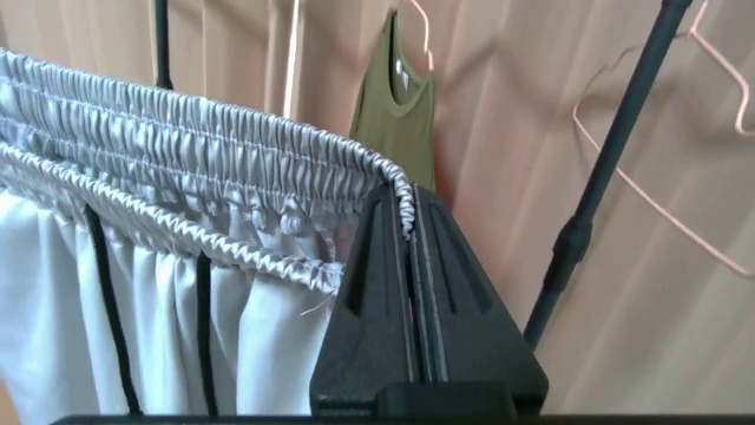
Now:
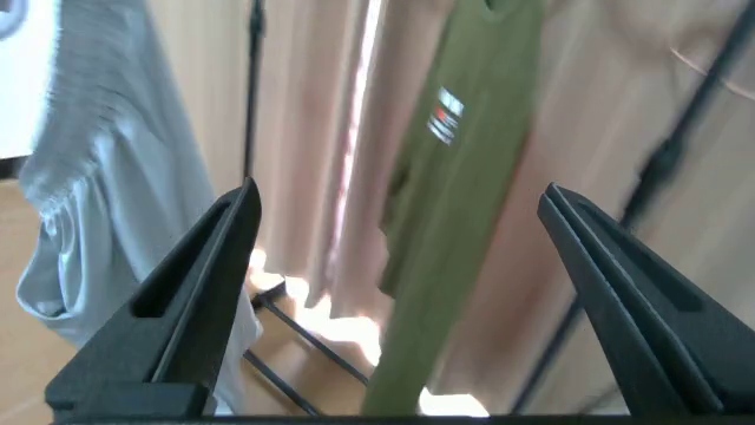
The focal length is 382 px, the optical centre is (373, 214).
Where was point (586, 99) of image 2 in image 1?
[503, 160]
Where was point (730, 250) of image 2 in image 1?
[646, 296]
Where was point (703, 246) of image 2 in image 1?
[623, 293]
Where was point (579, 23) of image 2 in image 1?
[487, 89]
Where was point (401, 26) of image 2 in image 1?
[319, 89]
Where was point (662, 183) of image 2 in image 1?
[574, 258]
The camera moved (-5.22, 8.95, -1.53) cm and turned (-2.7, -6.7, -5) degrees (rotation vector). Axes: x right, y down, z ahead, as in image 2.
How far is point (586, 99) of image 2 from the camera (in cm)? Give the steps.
Match in image 1: (503, 160)
Lens distortion: small
Corrected for the turn = (503, 160) rotated by (2.7, 6.7, 5) degrees = (562, 153)
Shift in y = 153 - 99 = 54 px
Pixels from centre = 153 - 214 = -61 px
Depth = (focal length * move down - pixels from centre * move ahead) / shift = (382 * 8.95 - (-61) * (-1.53)) / 54 = (3418.9 - 93.33) / 54 = 3325.57 / 54 = 61.6 cm
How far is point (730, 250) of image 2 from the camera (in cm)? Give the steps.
Match in image 1: (646, 296)
Lens distortion: too large to triangulate
Depth by eye ~ 56.5 cm
